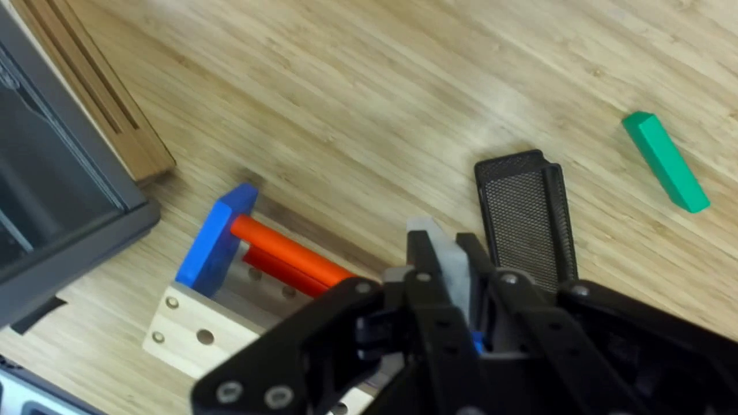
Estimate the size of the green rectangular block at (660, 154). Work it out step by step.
Physical span: about 9.6 cm
Opposite edges: (634, 113), (698, 211)
Span in the image = sqrt((698 - 634)^2 + (211 - 113)^2) = 117 px
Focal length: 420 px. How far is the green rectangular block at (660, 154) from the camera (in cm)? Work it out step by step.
Depth = focal length * physical span / span in the image = 420 * 9.6 / 117 = 34.5 cm
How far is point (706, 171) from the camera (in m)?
0.361
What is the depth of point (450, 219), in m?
0.400
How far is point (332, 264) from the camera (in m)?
0.366
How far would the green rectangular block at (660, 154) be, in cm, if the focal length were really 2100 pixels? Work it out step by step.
Depth = focal length * physical span / span in the image = 2100 * 9.6 / 117 = 172.3 cm
